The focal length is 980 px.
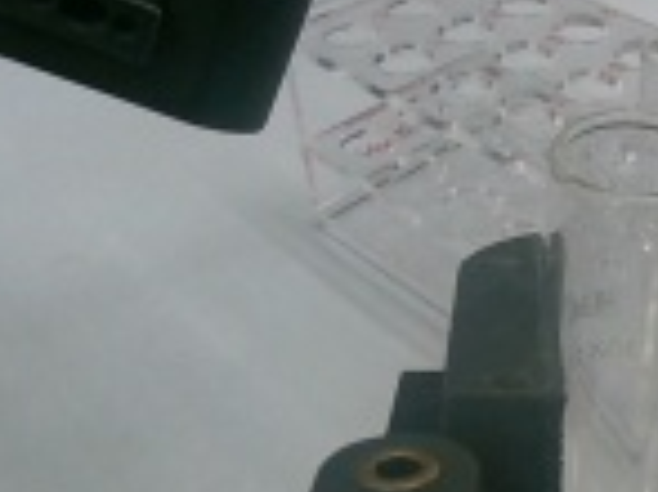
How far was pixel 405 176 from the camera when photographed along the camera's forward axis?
30.1cm

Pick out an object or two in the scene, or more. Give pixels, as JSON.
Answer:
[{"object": "clear uncapped test tube", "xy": [619, 467]}]

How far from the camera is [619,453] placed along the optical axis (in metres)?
0.092

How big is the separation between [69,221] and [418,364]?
14.6cm

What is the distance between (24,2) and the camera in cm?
13.8

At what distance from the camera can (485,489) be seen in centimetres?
7.5

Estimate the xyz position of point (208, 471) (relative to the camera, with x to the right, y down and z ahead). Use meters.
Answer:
(-0.031, 0.060, 0.267)

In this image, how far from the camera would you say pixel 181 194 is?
0.370m

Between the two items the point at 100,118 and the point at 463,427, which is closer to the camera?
the point at 463,427

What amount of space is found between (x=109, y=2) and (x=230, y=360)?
0.572 feet

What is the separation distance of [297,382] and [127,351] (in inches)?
2.15

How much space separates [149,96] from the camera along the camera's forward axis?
14.6cm

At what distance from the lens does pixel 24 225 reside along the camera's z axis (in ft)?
1.202

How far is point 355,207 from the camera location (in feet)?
1.140

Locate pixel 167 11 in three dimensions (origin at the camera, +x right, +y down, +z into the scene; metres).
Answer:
(-0.020, -0.031, 0.141)

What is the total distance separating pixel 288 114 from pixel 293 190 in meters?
0.053

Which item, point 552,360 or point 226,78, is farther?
point 226,78

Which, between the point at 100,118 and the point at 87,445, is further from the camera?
the point at 100,118
